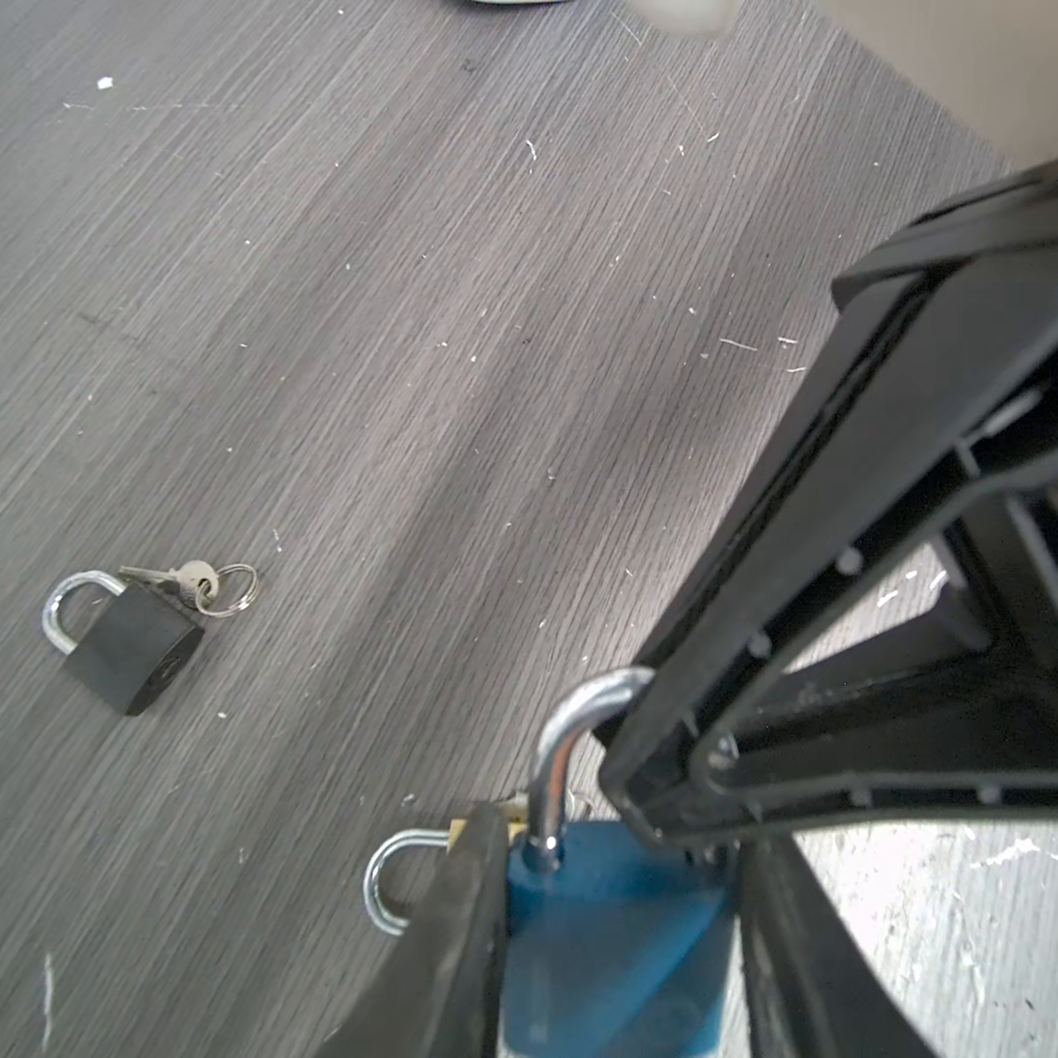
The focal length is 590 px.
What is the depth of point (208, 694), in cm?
20.6
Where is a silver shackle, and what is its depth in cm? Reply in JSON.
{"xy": [606, 692], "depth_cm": 8.6}
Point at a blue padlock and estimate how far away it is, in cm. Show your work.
Pixel: (617, 964)
Edge pixels: (510, 859), (733, 869)
Apparent size = sqrt((733 - 510)**2 + (869 - 859)**2) = 223 px
Physical size ~ 3.2 cm
Depth = focal length * physical size / apparent size = 590 * 3.2 / 223 = 8.5 cm
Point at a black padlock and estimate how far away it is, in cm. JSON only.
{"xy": [130, 655], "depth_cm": 19.8}
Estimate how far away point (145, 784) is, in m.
0.20
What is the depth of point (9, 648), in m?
0.21
